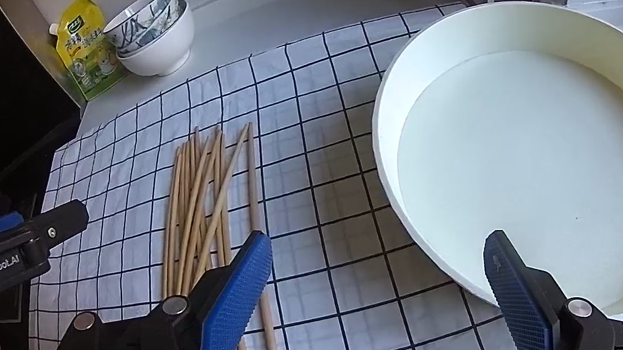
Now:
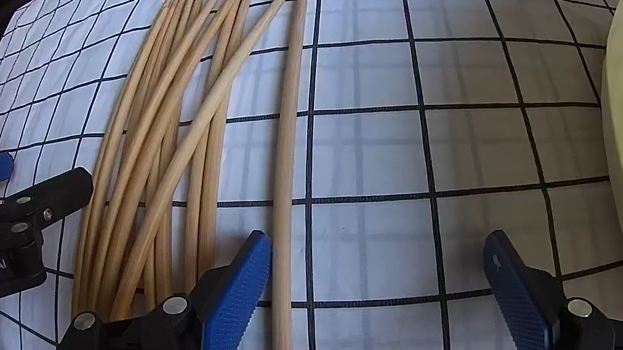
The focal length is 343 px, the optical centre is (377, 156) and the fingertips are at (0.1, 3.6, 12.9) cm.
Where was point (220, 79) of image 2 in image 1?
[220, 192]
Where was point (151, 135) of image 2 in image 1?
[193, 225]
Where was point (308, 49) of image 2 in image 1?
[258, 168]
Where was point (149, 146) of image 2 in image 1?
[193, 232]
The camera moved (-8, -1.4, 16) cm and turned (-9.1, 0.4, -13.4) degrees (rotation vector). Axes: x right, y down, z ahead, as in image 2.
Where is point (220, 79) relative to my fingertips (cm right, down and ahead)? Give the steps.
Match in image 1: (220, 192)
Lens distortion: too large to triangulate
Depth by eye ~ 14.4 cm
Right of the camera ~ -7.3 cm
Down from the camera ~ -3.5 cm
Offset = (right, down, depth) - fingertips = (-7.3, -3.5, 14.4) - (0.1, 3.6, 12.9) = (-7.4, -7.1, 1.5) cm
Between the fingers? no
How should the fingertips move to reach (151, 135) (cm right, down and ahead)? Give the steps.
Match in image 1: (193, 225)
Lens distortion: too large to triangulate
Depth by eye ~ 12.8 cm
Right of the camera ~ -10.1 cm
Down from the camera ~ -0.9 cm
Offset = (right, down, depth) - fingertips = (-10.1, -0.9, 12.8) - (0.1, 3.6, 12.9) = (-10.2, -4.5, -0.1) cm
Between the fingers? no
